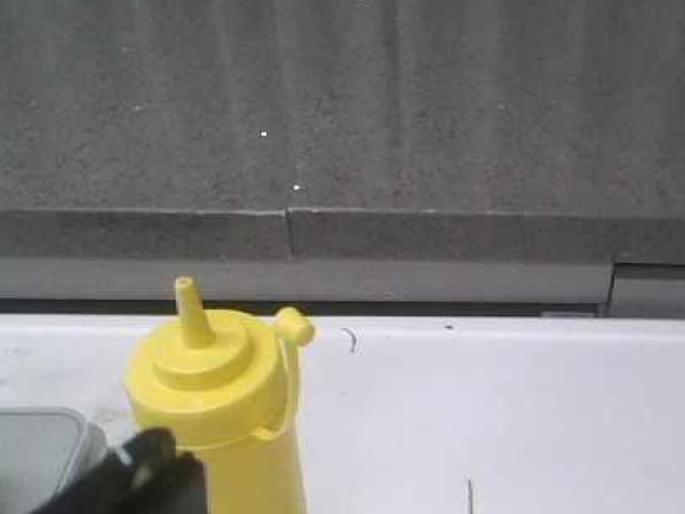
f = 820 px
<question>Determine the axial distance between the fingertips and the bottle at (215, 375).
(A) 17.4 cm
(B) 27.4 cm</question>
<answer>(A) 17.4 cm</answer>
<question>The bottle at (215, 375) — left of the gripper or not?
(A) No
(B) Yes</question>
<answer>(B) Yes</answer>
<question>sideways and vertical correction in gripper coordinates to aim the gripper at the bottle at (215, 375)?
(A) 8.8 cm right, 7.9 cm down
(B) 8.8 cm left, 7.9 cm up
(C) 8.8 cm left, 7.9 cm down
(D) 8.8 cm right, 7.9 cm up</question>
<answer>(C) 8.8 cm left, 7.9 cm down</answer>
